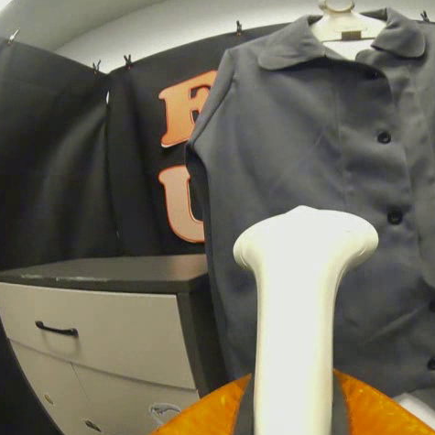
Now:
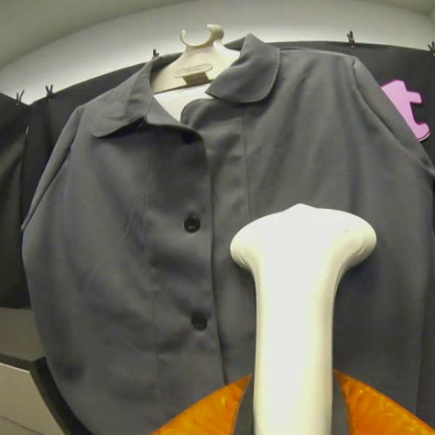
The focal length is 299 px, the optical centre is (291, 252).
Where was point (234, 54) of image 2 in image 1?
[376, 21]
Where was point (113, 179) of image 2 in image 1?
[295, 102]
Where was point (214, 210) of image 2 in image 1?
[401, 127]
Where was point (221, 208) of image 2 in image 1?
[406, 126]
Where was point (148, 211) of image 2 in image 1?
[341, 126]
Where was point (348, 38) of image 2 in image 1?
[422, 17]
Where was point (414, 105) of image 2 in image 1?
out of view
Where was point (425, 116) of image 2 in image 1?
out of view
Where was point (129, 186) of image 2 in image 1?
[317, 107]
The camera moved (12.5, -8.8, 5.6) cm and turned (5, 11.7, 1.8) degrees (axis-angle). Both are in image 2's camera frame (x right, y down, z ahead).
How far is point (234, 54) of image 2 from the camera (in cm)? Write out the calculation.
In image 1: (376, 21)
Lens distortion: too large to triangulate
Depth by eye ≈ 31.2 cm
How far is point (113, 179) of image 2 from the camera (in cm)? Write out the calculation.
In image 1: (295, 102)
Lens distortion: too large to triangulate
Depth by eye ≈ 27.2 cm
